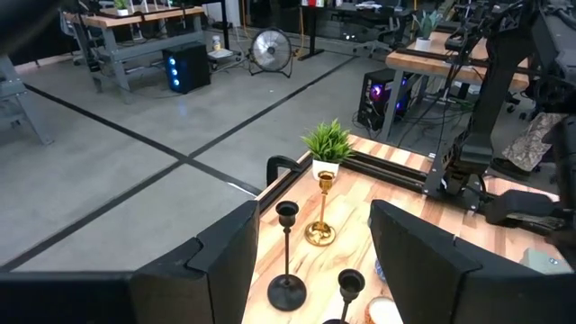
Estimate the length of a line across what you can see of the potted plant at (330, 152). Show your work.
Physical span: about 14.0 cm
Edge pixels: (322, 123), (337, 173)
Span in the image = sqrt((337 - 322)^2 + (173 - 123)^2) = 52 px
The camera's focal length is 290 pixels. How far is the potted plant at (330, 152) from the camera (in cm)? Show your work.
Distance = focal length * physical span / span in the image = 290 * 14.0 / 52 = 78.1 cm
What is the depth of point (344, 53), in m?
5.56
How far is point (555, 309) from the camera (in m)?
0.04
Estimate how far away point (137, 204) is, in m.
2.02
